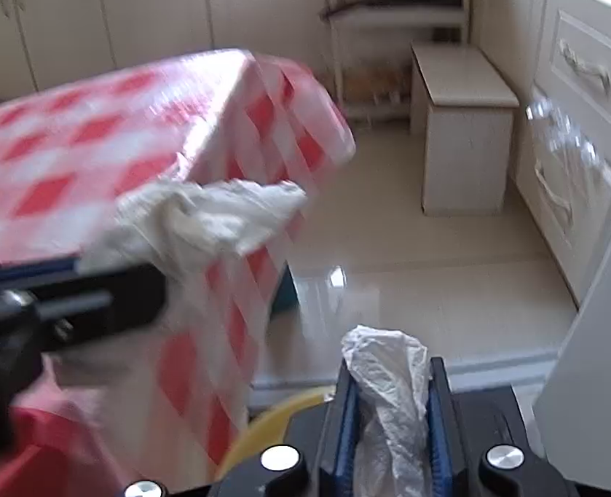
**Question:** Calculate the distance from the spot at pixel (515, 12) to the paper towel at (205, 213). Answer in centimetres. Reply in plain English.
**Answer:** roughly 85.8 centimetres

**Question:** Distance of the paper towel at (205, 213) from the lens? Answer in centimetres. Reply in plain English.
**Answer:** Around 15.5 centimetres.

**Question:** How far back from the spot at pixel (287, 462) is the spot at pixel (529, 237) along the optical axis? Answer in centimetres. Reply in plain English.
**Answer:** The spot at pixel (529, 237) is farther by 75.8 centimetres.

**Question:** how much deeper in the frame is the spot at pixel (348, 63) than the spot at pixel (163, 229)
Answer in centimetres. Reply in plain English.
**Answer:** The spot at pixel (348, 63) is farther by 104.6 centimetres.

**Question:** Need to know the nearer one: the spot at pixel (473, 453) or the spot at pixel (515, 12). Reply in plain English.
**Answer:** The spot at pixel (473, 453), it seems.

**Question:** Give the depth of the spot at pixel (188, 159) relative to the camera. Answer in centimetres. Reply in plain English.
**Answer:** I'd say 33.4 centimetres.

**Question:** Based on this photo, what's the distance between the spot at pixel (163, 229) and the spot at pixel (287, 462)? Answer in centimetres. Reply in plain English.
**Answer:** 8.0 centimetres

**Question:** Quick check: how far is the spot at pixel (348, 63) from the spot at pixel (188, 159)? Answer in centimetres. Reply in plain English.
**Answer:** It's about 97.3 centimetres.

